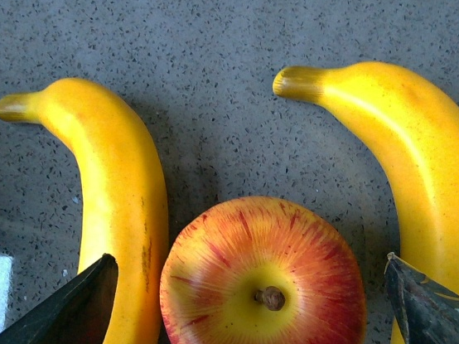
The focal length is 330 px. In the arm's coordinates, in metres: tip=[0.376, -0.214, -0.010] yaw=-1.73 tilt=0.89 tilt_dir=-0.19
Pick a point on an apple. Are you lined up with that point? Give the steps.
Apple: pixel (263, 299)
Going straight down, the gripper lands at: (246, 267)
Error right in the image ~ 0.006 m
Error up in the image ~ -0.009 m
Image right, in the arm's axes = (cos(yaw), sin(yaw)) = (cos(-1.73), sin(-1.73)) = (-0.159, -0.987)
Image up, in the arm's axes = (-sin(yaw), cos(yaw)) = (0.987, -0.159)
Move = error right * image right + error up * image up = 0.006 * (-0.159, -0.987) + (-0.009) * (0.987, -0.159) = (-0.010, -0.004) m
New position = tip + move = (0.376, -0.214) + (-0.010, -0.004) = (0.366, -0.218) m
Distance to move = sqrt((-0.010)**2 + (-0.004)**2) = 0.011 m
Lined up (within 0.02 m)? 0.011 < 0.02, so yes
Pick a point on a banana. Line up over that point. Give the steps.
Banana: pixel (108, 140)
Going straight down, the gripper lands at: (246, 267)
Error right in the image ~ -0.057 m
Error up in the image ~ 0.060 m
Image right, in the arm's axes = (cos(yaw), sin(yaw)) = (cos(-1.73), sin(-1.73)) = (-0.159, -0.987)
Image up, in the arm's axes = (-sin(yaw), cos(yaw)) = (0.987, -0.159)
Move = error right * image right + error up * image up = -0.057 * (-0.159, -0.987) + 0.060 * (0.987, -0.159) = (0.068, 0.047) m
New position = tip + move = (0.376, -0.214) + (0.068, 0.047) = (0.444, -0.167) m
Distance to move = sqrt(0.068**2 + 0.047**2) = 0.083 m
Lined up to begin with (within 0.02 m)? 0.083 >= 0.02, so no
